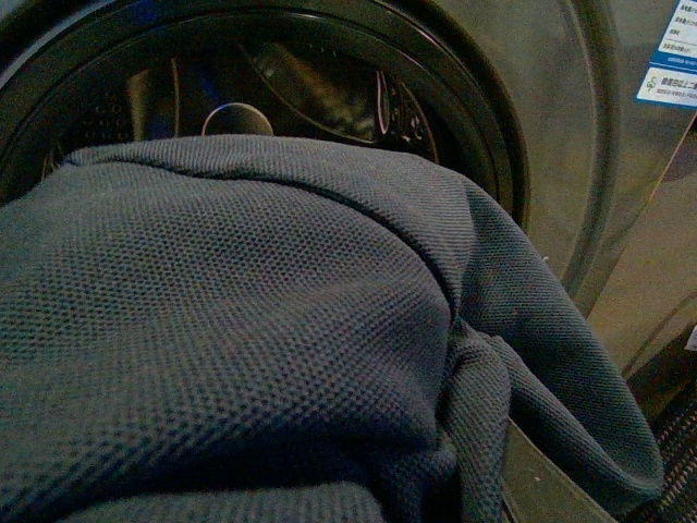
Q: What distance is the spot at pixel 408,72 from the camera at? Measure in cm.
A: 27.2 cm
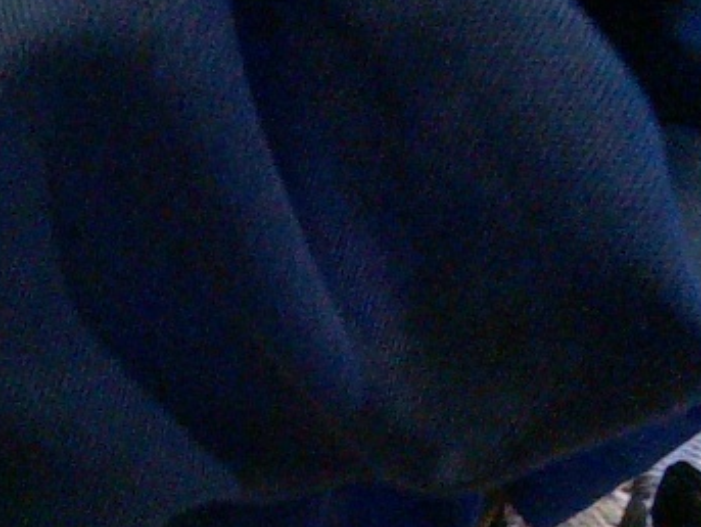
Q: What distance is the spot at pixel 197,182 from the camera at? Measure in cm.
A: 9.1 cm
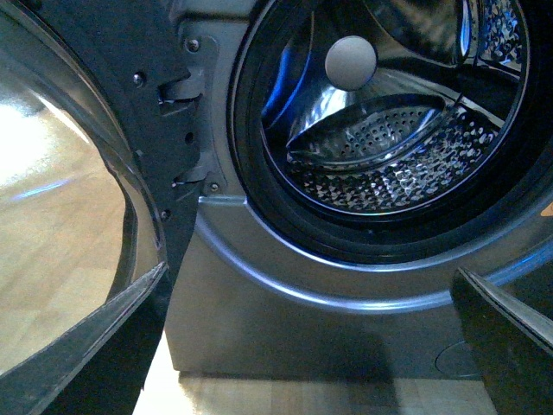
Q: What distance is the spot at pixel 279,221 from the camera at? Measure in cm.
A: 43.8 cm
